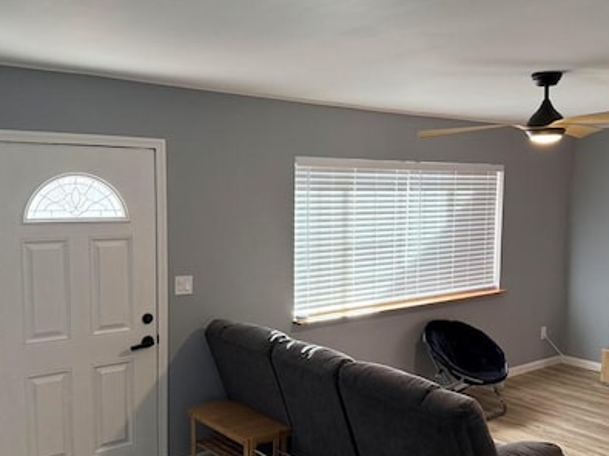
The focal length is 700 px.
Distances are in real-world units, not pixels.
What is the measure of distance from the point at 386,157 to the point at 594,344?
3035 mm

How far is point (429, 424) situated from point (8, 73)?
2.67 meters

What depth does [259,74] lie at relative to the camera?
3740 millimetres

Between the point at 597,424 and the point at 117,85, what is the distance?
4148 mm

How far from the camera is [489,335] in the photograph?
246 inches

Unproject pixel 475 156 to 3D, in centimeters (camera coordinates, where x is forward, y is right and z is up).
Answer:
(601, 148, 62)

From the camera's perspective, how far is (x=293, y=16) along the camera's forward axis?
2479 millimetres

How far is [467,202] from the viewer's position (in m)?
6.04

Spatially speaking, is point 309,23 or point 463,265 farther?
point 463,265

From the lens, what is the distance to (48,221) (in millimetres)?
3843

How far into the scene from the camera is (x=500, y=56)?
121 inches

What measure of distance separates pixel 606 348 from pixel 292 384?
381cm

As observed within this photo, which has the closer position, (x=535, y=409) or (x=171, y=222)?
(x=171, y=222)

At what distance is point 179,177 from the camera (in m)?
4.27

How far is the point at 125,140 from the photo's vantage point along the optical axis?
160 inches

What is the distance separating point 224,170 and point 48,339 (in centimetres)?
142

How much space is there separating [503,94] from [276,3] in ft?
7.62

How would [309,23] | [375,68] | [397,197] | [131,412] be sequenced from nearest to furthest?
[309,23] < [375,68] < [131,412] < [397,197]

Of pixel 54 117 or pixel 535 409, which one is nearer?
pixel 54 117

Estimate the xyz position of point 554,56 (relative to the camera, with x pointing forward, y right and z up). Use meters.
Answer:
(3.03, 1.09, 0.75)

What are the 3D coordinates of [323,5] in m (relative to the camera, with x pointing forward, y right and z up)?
(2.32, 0.06, 0.72)

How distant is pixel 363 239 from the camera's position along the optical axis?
531 centimetres

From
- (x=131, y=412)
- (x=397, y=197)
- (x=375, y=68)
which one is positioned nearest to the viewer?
(x=375, y=68)
